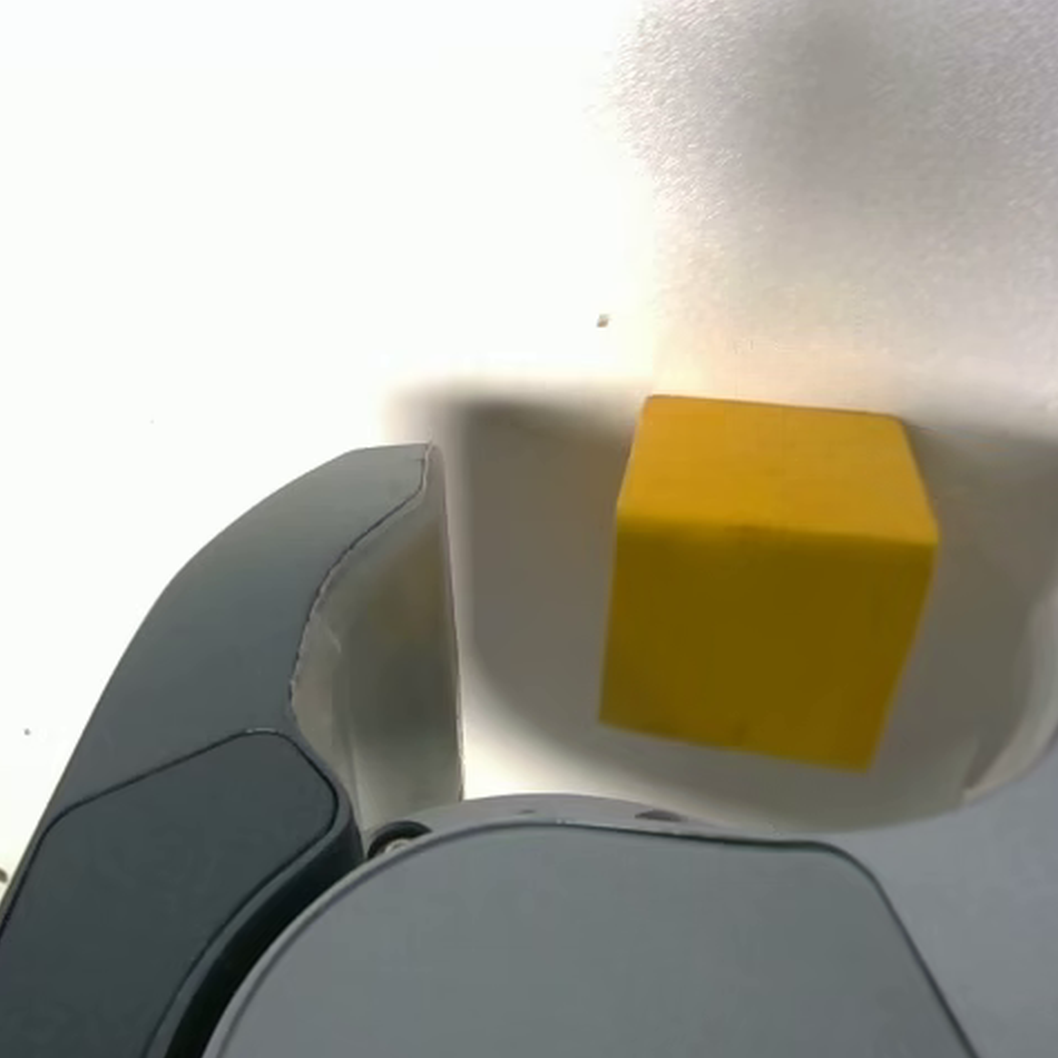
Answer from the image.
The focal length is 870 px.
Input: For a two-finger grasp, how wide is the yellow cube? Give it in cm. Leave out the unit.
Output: 3.9
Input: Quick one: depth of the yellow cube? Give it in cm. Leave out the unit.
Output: 11.4
